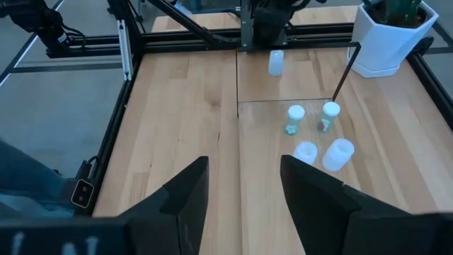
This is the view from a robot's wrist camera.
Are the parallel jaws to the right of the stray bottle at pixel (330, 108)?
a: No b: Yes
a: No
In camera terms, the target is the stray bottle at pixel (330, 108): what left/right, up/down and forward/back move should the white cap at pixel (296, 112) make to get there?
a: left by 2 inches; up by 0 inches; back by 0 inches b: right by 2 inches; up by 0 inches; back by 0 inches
b: right by 2 inches; up by 0 inches; back by 0 inches
